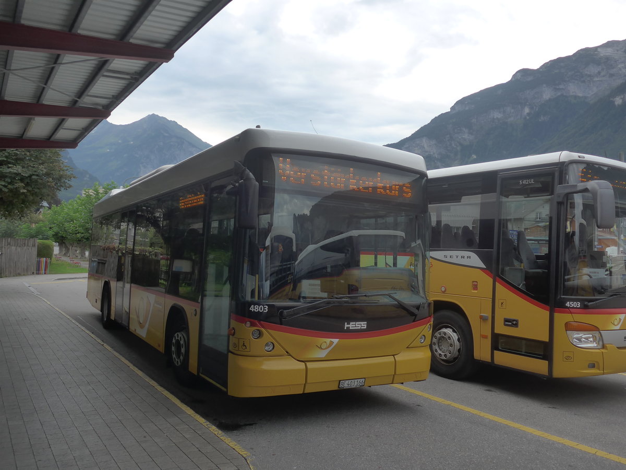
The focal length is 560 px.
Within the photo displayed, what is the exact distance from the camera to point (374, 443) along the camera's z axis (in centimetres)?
533

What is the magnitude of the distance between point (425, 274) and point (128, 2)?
5440 millimetres

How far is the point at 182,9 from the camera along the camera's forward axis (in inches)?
313

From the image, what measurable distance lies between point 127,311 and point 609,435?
25.4 ft

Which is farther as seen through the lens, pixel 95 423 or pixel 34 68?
pixel 34 68

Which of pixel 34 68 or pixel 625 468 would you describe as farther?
pixel 34 68

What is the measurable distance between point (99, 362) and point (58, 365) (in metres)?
0.59

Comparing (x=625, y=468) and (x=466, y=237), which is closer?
(x=625, y=468)

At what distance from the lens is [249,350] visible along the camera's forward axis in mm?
5477

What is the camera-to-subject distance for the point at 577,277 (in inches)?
266

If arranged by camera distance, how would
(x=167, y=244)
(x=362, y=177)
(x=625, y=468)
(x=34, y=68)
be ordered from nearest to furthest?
(x=625, y=468)
(x=362, y=177)
(x=167, y=244)
(x=34, y=68)

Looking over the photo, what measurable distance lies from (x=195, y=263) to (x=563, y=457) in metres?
4.43

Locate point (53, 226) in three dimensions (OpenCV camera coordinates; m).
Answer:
(-34.02, -1.06, 73.56)

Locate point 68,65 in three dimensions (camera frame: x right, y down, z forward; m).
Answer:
(-4.36, -3.02, 10.01)

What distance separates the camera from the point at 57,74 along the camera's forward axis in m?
10.4

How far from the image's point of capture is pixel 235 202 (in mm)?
5926

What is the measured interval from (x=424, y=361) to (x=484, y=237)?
7.27 feet

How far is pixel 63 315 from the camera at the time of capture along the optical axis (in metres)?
14.9

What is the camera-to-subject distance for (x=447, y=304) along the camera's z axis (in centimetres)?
838

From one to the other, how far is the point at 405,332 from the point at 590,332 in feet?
7.61

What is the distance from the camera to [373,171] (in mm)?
6328

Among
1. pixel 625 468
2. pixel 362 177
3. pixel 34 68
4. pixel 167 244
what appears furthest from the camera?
pixel 34 68

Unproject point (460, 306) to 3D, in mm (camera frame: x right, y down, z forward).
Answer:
(2131, 1026, 8086)
